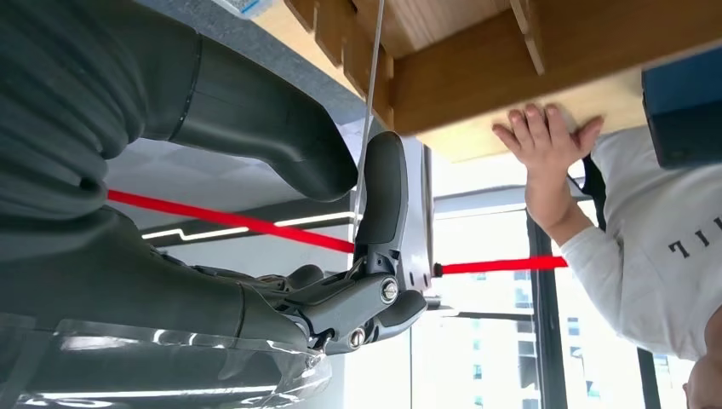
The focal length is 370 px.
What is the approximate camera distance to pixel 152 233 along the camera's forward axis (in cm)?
587.0

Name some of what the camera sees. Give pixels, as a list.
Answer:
- thin white card [369, 101]

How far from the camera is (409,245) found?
1359 mm

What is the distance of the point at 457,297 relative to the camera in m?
3.814

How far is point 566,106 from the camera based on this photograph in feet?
1.529

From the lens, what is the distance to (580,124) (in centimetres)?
51.6
